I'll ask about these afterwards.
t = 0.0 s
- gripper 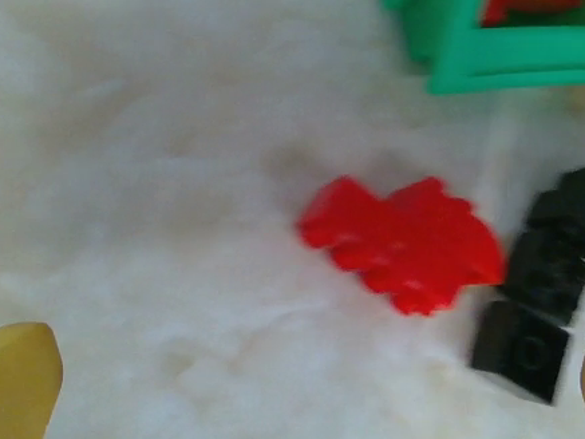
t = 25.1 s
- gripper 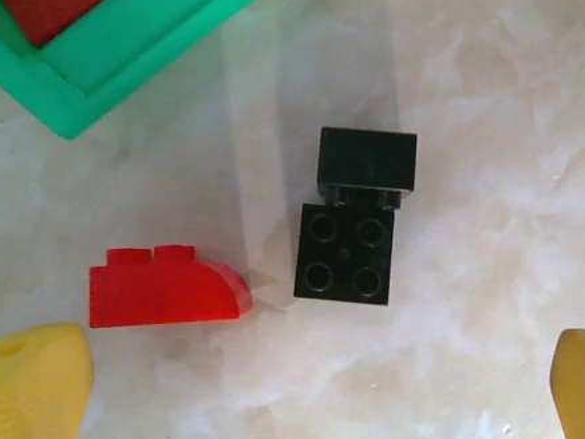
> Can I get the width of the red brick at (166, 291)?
2.5cm
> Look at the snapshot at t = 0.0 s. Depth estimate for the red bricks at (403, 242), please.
19.9cm
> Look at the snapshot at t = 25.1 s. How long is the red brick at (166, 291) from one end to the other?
5.0cm
